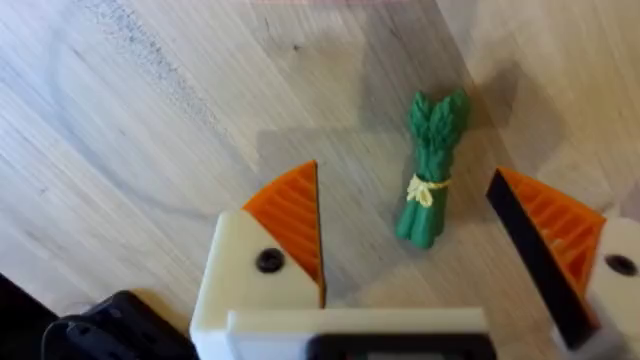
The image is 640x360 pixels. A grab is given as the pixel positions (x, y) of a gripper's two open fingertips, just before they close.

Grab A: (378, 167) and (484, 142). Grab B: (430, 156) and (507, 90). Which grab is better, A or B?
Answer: A

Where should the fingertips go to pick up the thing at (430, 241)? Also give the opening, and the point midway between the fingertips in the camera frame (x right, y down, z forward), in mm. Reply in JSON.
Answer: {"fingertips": [[392, 168], [460, 169]], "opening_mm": 44, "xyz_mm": [70, -10, 232]}

